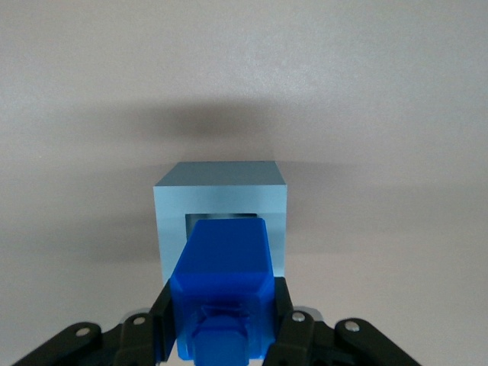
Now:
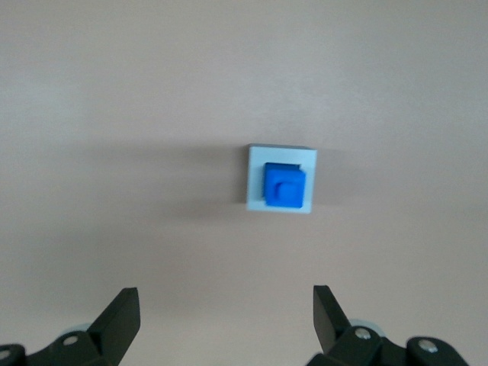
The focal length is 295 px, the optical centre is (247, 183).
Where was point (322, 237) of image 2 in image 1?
[314, 301]
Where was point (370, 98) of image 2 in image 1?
[387, 67]
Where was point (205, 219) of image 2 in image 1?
[122, 287]
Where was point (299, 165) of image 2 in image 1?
[256, 214]
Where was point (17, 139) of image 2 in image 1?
out of view
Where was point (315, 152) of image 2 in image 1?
[286, 187]
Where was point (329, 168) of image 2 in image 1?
[318, 194]
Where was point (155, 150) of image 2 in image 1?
[17, 185]
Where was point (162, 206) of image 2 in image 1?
[48, 272]
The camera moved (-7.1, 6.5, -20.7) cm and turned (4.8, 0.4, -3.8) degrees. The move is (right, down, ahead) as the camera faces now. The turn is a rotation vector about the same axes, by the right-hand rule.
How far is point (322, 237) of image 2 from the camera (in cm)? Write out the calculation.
In image 1: (314, 301)
Lens distortion: small
Corrected for the turn = (314, 301) rotated by (-4.8, -0.4, 3.8) degrees = (305, 335)
Disparity in y = 335 − 237 = 98 px
Pixels from centre = 335 − 183 = 152 px
Depth = (focal length × move down − pixels from centre × move ahead) / disparity = (295 × 6.5 − 152 × (-20.7)) / 98 = (1917.5 − (-3146.4)) / 98 = 5063.9 / 98 = 51.7 cm
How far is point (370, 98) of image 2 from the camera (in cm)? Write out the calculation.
In image 1: (387, 67)
Lens distortion: small
Corrected for the turn = (387, 67) rotated by (-4.8, -0.4, 3.8) degrees = (387, 104)
Disparity in x = 387 − 370 = 17 px
Pixels from centre = 387 − 247 = 140 px
Depth = (focal length × move right − pixels from centre × move ahead) / disparity = (295 × (-7.1) − 140 × (-20.7)) / 17 = (-2094.5 − (-2898)) / 17 = 803.5 / 17 = 47.3 cm
